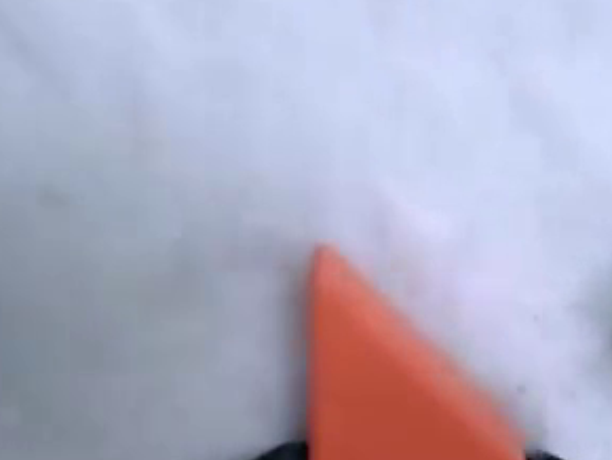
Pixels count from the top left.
So how far away from us is the point at x=96, y=174 in this picture (inches)? A rough figure will do. Format: JSON
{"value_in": 4}

Work out how far the point at x=539, y=180 is from the camera's viewpoint. (in inches) A rough figure will do. Format: JSON
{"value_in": 4}

Give me the range from the camera to the point at x=416, y=399. (in inches) A rough figure will do. Format: JSON
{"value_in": 4}

What's the as-the-crow-flies distance from the point at x=539, y=180 to the point at x=416, y=399 (inches)? A rough figure will do. Format: JSON
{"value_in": 1}

How far is the point at x=366, y=323 from where the picture was taken (inches)? A rough figure will do. Format: JSON
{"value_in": 4}

